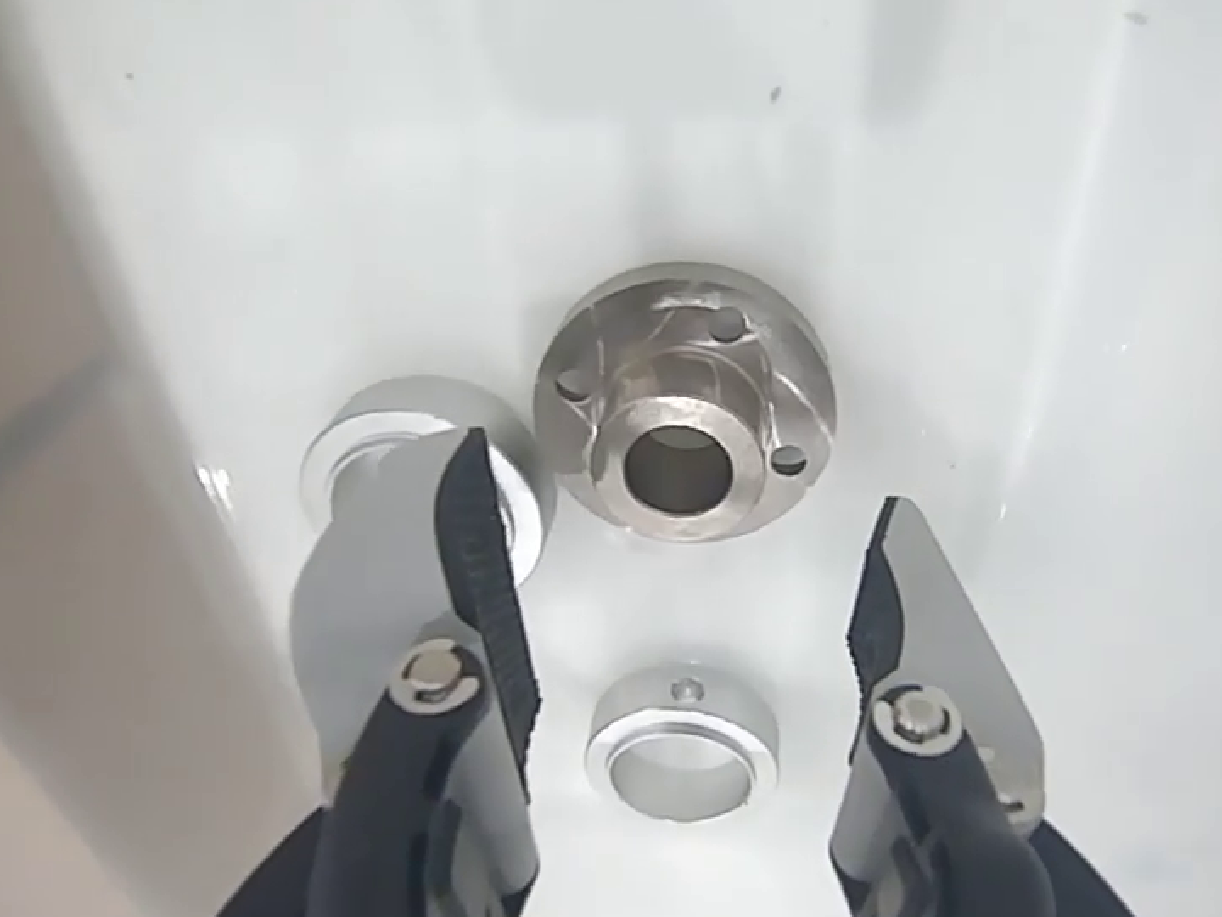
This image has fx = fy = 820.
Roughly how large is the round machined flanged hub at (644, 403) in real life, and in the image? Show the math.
True span ≈ 5.4 cm
Edges: (533, 403), (835, 403)
Span in pixels = 835 − 533 = 302 px
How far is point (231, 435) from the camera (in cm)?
16.9
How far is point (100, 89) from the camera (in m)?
0.130
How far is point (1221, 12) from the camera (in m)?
0.113
